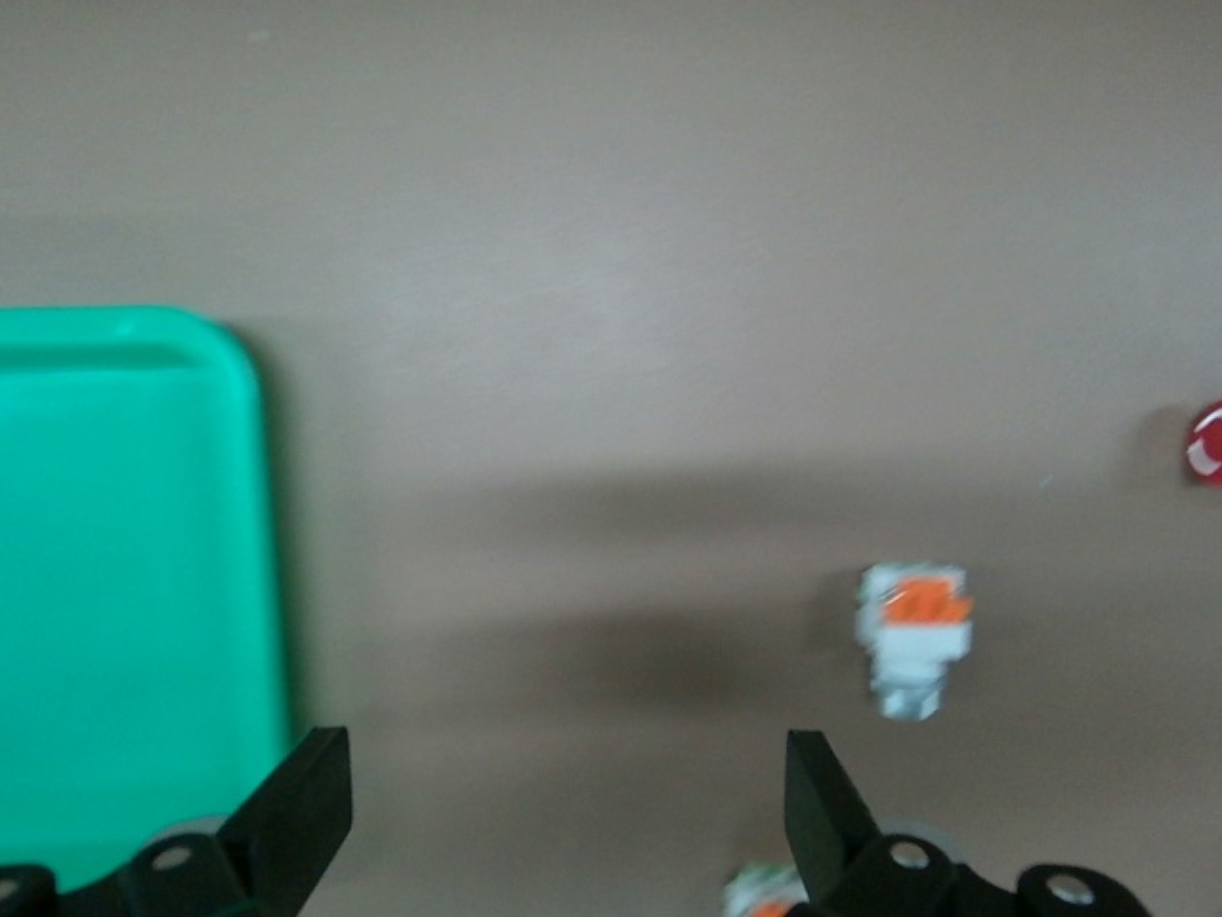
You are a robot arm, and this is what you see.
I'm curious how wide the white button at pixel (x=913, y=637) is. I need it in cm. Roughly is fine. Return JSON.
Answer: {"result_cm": 4}
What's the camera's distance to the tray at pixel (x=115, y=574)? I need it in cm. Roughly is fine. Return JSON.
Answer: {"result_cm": 33}
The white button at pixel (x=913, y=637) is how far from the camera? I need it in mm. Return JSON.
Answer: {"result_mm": 309}
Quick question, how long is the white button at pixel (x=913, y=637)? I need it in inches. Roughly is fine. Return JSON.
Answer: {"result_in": 3}
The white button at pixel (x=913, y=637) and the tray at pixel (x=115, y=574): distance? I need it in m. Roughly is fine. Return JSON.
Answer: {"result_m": 0.35}
